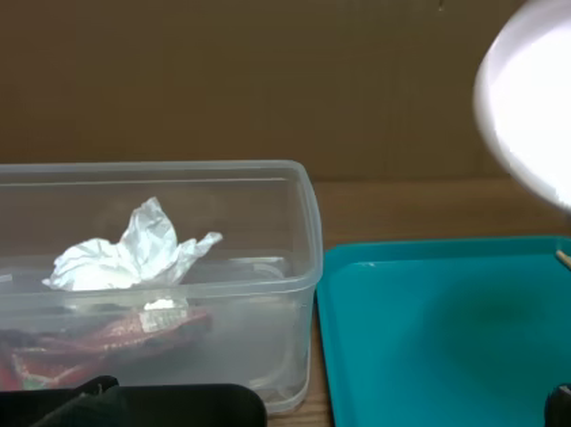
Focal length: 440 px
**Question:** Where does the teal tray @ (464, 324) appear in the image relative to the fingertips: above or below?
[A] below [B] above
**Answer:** B

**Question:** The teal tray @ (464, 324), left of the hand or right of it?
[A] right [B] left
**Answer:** A

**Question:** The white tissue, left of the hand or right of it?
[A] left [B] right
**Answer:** A

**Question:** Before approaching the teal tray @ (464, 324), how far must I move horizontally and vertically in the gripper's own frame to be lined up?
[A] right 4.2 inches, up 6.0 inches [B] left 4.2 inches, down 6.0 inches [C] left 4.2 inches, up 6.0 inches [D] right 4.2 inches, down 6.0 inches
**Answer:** D

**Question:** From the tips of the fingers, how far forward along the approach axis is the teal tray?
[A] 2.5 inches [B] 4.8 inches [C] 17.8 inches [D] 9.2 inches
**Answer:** D

